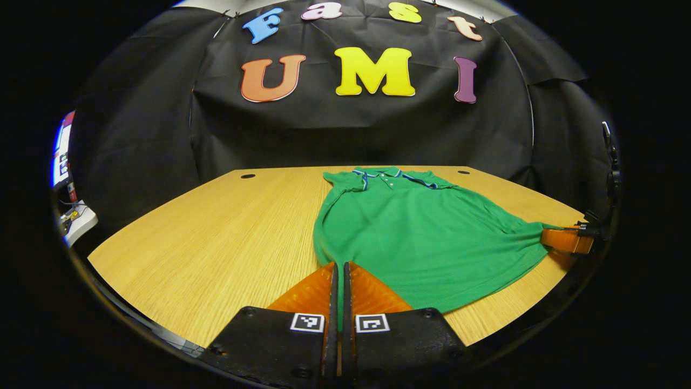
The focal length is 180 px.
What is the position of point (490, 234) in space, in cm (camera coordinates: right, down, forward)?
(24.7, 7.1, 20.9)

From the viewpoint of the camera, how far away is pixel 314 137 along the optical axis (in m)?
0.68

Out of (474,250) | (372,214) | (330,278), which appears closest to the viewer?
(330,278)

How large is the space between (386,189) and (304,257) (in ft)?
0.89

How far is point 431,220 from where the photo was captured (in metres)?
0.27

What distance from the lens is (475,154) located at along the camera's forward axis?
648 millimetres

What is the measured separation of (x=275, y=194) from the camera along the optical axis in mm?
399

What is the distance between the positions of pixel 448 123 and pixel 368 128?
15.43 inches

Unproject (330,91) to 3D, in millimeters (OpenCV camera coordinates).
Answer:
(-61, -511, 602)

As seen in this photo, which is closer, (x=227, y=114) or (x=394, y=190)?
(x=394, y=190)

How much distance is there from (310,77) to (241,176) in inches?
21.99

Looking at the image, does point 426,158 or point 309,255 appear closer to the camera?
point 309,255

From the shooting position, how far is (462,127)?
626mm

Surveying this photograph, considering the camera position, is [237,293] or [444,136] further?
[444,136]

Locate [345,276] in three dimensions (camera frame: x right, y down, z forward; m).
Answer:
(0.001, 0.071, 0.124)

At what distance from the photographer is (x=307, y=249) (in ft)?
0.74

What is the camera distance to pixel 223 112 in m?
0.58

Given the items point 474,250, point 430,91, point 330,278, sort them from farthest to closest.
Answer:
1. point 430,91
2. point 474,250
3. point 330,278

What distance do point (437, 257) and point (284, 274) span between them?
192mm

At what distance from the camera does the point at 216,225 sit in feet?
0.89

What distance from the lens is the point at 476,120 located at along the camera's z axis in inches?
22.95

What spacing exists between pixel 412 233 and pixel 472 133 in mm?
761

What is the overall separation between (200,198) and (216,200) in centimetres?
8.5
